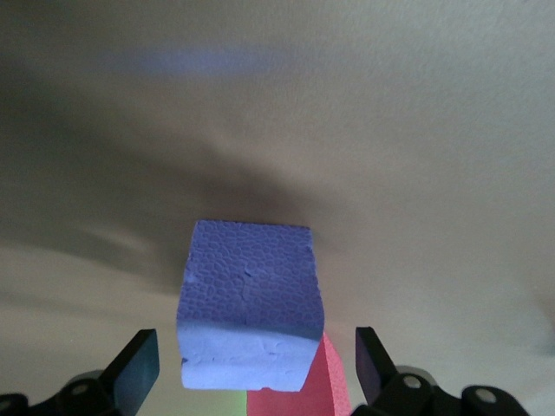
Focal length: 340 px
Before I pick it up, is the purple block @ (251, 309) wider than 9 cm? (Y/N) N
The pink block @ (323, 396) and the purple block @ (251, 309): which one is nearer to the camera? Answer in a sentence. Of the pink block @ (323, 396) and the purple block @ (251, 309), the lower depth value goes to the purple block.
